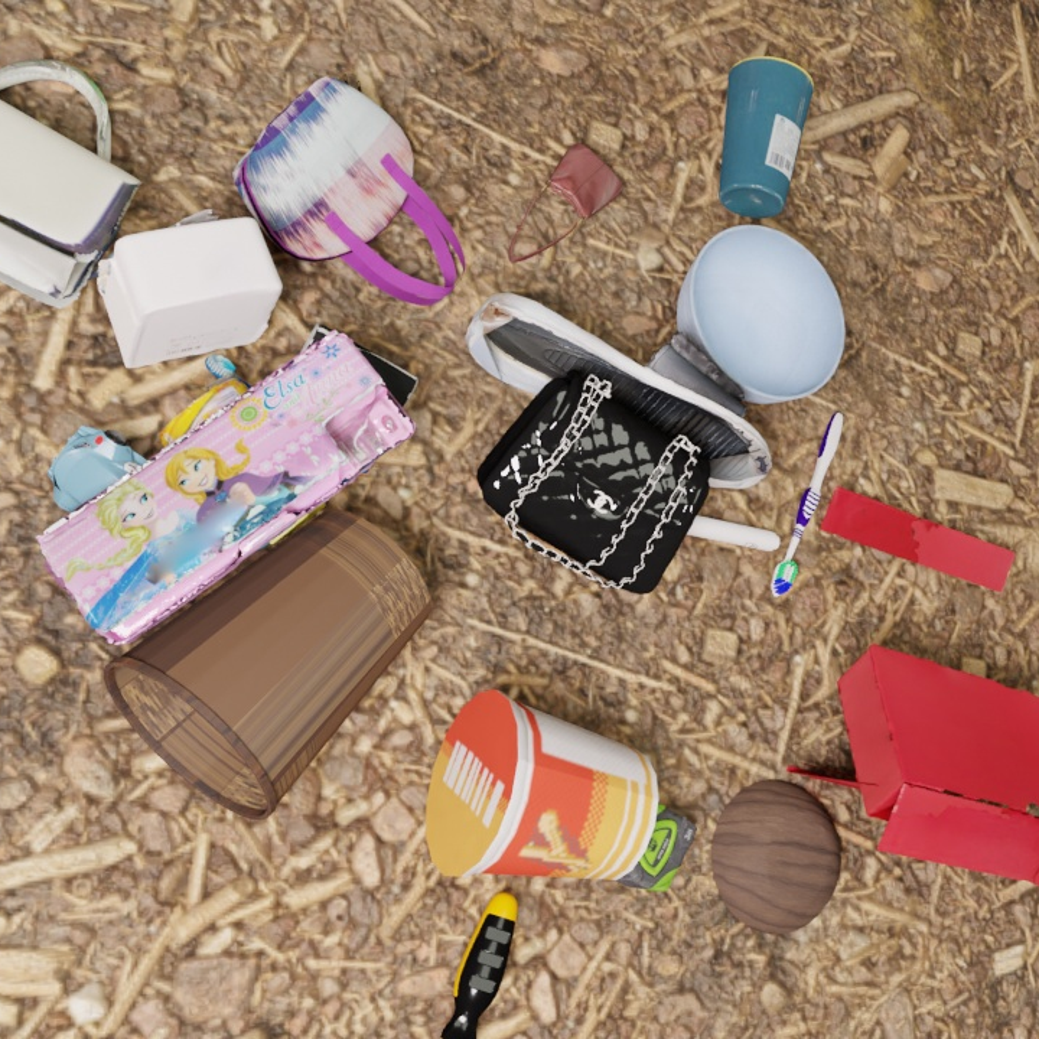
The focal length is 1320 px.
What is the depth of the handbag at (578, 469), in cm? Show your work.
Edges: (508, 429), (680, 547)
Real size across the line of sight ≈ 15.3 cm
Apparent size = √((680 − 508)² + (547 − 429)²) = 209 px
Depth = focal length × real size / apparent size = 1320 × 15.3 / 209 = 96.6 cm
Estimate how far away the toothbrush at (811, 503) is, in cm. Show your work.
Edges: (843, 415), (776, 598)
Real size across the line of sight ≈ 16.7 cm
Apparent size = √((843 − 776)² + (598 − 415)²) = 195 px
Depth = focal length × real size / apparent size = 1320 × 16.7 / 195 = 113.0 cm
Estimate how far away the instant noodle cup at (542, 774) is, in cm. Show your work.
Edges: (428, 793), (659, 793)
Real size across the line of sight ≈ 16.0 cm
Apparent size = 659 − 428 = 231 px
Depth = focal length × real size / apparent size = 1320 × 16.0 / 231 = 91.4 cm
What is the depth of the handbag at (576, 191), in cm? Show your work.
Edges: (605, 161), (508, 258)
Real size across the line of sight ≈ 11.2 cm
Apparent size = √((605 − 508)² + (258 − 161)²) = 137 px
Depth = focal length × real size / apparent size = 1320 × 11.2 / 137 = 107.9 cm
